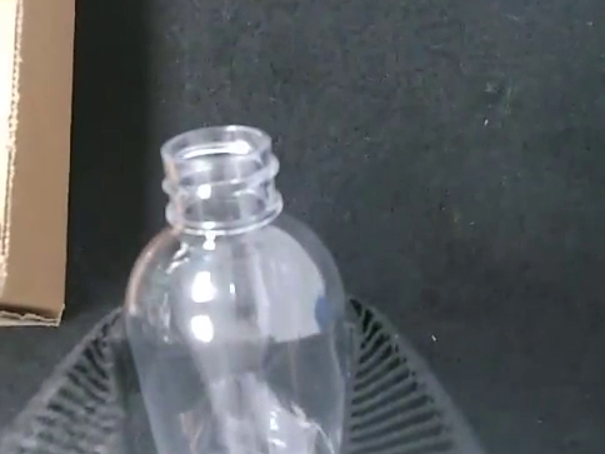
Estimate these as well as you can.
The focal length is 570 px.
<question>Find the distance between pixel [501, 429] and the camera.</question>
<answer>18.5cm</answer>
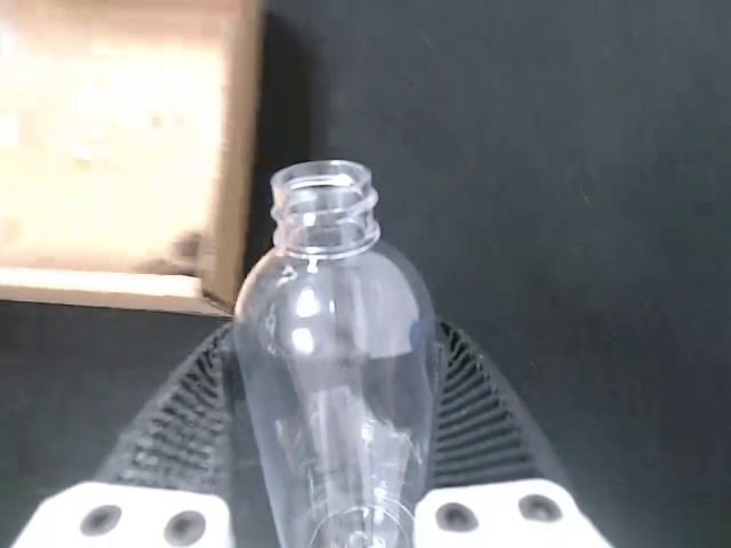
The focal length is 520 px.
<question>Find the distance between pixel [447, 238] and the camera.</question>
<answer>22.7cm</answer>
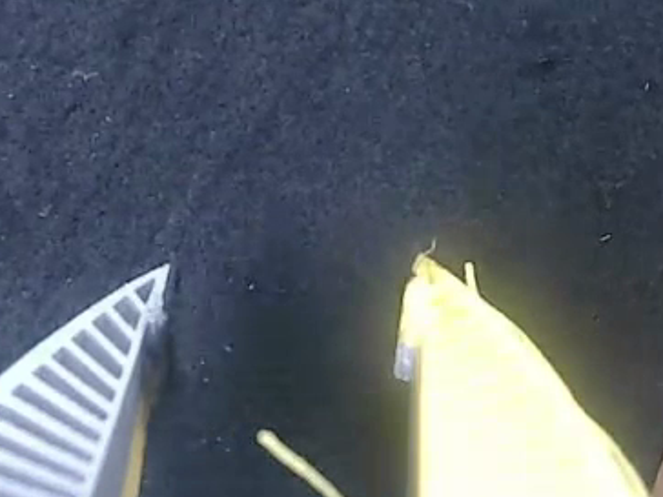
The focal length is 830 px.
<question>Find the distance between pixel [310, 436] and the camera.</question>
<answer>16.8cm</answer>
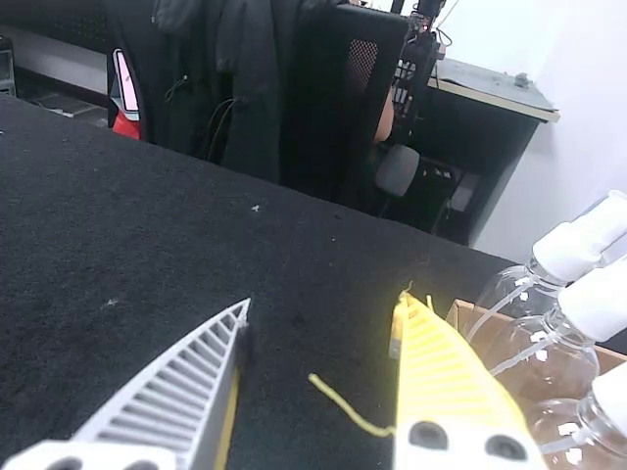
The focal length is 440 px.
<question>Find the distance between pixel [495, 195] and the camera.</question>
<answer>159.8cm</answer>
